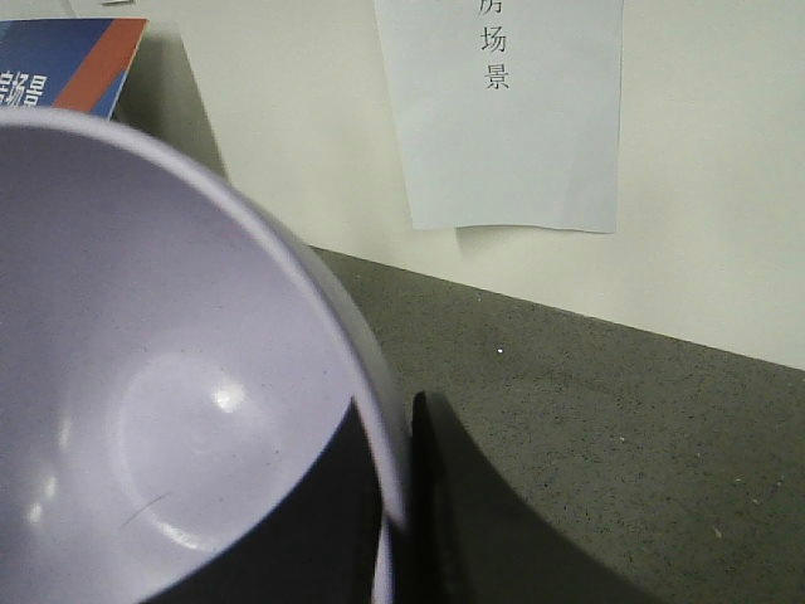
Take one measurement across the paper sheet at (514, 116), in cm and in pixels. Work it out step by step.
Actual size ≈ 20.1 cm
Opposite edges: (395, 116), (618, 116)
Apparent size = 618 - 395 = 223 px
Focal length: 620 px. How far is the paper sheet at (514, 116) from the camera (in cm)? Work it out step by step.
Depth = focal length · actual size / apparent size = 620 · 20.1 / 223 = 55.9 cm
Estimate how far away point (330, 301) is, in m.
0.095
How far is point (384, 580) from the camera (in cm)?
8.7
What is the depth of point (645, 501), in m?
0.494
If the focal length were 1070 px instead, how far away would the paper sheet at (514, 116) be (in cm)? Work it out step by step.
Depth = focal length · actual size / apparent size = 1070 · 20.1 / 223 = 96.4 cm
